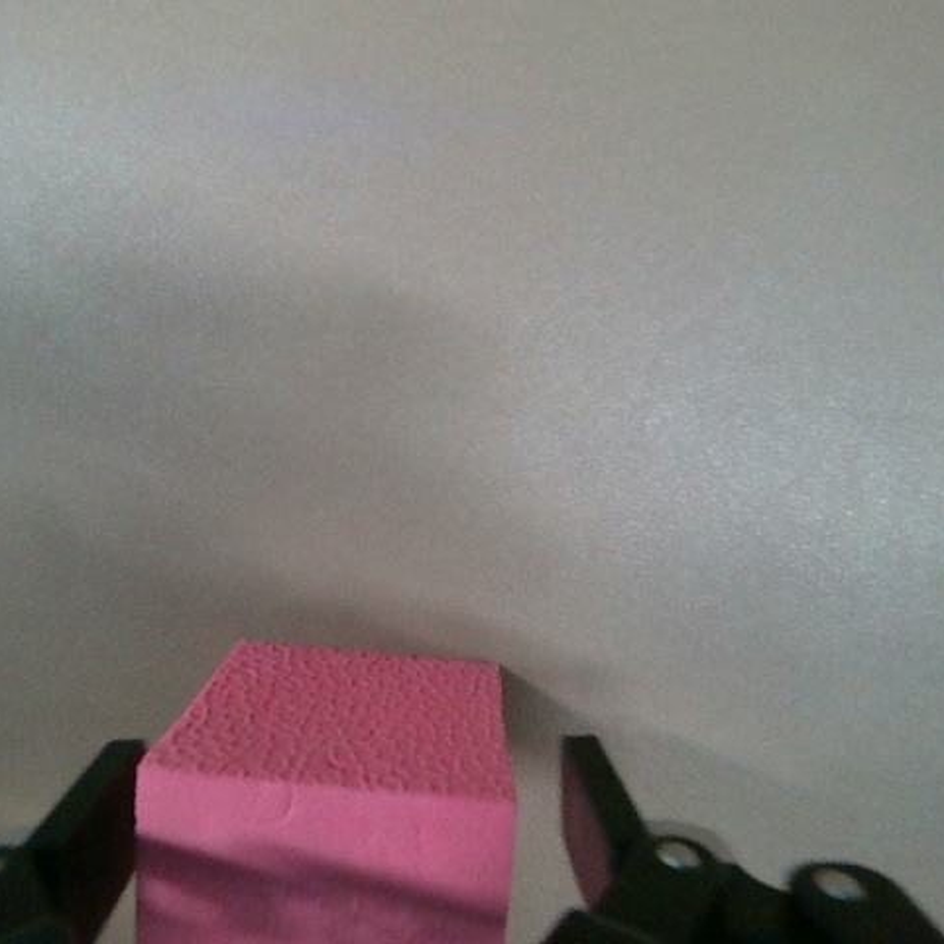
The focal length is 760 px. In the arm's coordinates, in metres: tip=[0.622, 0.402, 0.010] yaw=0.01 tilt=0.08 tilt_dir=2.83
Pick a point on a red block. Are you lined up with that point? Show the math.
Red block: at (327, 797)
Where the gripper would land: (355, 752)
Offset right in the image ~ 0.002 m
Offset up in the image ~ 0.017 m (measured in the arm's xy plane; from this camera angle, the point appears below the landing spot)
Image right, in the arm's axes = (cos(yaw), sin(yaw)) = (cos(0.01), sin(0.01)) = (1.000, 0.010)
Image up, in the arm's axes = (-sin(yaw), cos(yaw)) = (-0.010, 1.000)
Move = offset right * image right + offset up * image up = 0.002 * (1.000, 0.010) + 0.017 * (-0.010, 1.000) = (0.002, 0.017) m
Target = tip + move = (0.622, 0.402) + (0.002, 0.017) = (0.624, 0.419) m
Length of the move = sqrt(0.002**2 + 0.017**2) = 0.017 m
Lined up (within 0.02 m)? 0.017 < 0.02, so yes
